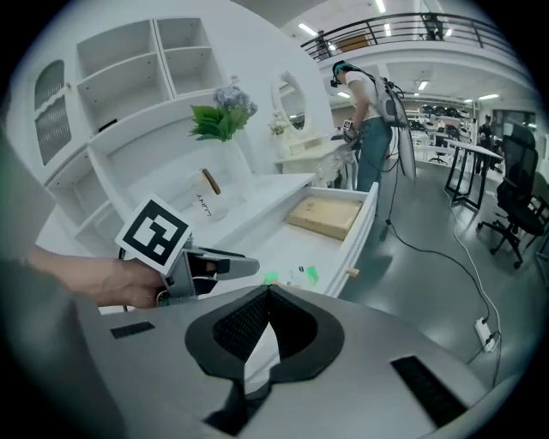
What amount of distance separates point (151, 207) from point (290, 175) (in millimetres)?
546

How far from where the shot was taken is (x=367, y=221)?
0.291 metres

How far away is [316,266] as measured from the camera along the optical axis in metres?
0.302

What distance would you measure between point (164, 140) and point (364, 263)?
1.580m

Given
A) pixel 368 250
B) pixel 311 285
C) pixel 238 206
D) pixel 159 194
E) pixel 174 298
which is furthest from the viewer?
pixel 368 250

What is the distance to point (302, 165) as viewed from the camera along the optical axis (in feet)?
3.086

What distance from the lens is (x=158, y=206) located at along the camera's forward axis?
108mm

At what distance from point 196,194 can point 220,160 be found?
57.2cm

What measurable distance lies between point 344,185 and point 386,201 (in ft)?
2.446

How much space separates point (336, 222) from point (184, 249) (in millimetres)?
355

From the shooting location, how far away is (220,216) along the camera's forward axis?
386mm

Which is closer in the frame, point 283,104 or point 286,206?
point 286,206

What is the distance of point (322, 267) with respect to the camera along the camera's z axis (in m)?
0.295

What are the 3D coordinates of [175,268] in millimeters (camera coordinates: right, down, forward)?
(-102, 51, 114)

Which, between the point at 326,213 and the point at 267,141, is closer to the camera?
the point at 326,213

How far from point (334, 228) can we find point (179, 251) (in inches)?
13.73

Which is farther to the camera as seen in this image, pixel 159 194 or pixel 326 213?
pixel 159 194

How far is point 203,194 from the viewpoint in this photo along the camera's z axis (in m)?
0.339

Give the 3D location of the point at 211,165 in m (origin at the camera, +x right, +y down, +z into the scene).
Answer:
(-0.391, -0.350, 0.757)

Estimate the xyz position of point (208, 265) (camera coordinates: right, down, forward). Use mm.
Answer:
(-82, 58, 153)

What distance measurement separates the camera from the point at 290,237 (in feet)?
1.361

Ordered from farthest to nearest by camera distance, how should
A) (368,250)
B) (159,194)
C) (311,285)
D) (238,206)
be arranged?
(368,250), (159,194), (238,206), (311,285)

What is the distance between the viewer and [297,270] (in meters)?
0.288
